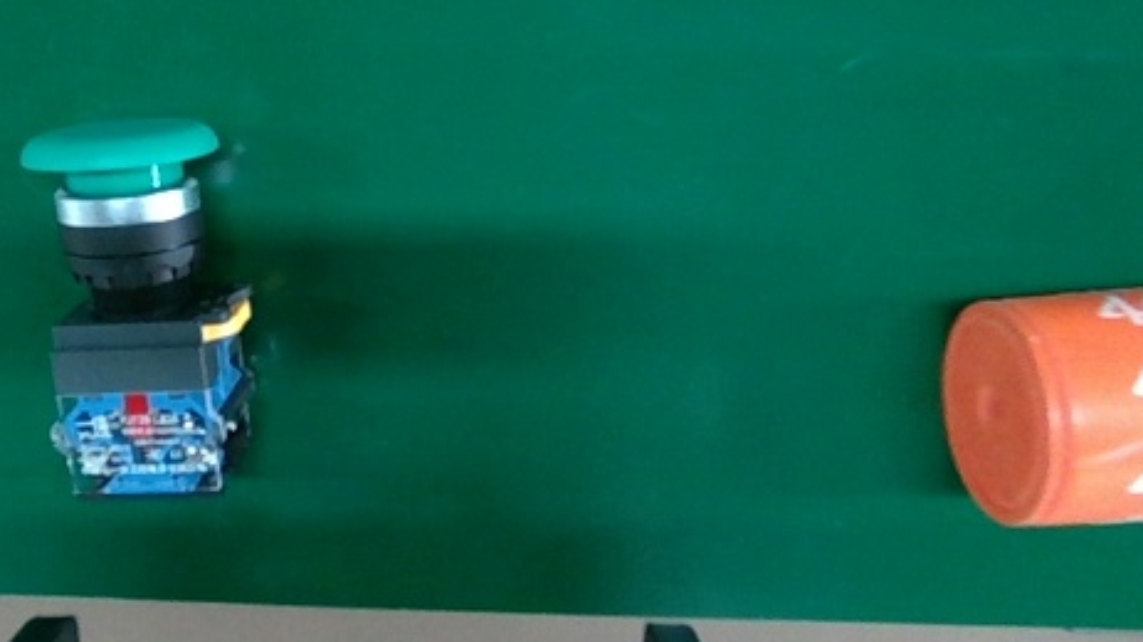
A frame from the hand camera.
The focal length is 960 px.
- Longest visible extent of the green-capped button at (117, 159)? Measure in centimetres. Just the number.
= 3.8
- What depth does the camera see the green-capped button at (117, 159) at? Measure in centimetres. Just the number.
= 19.3
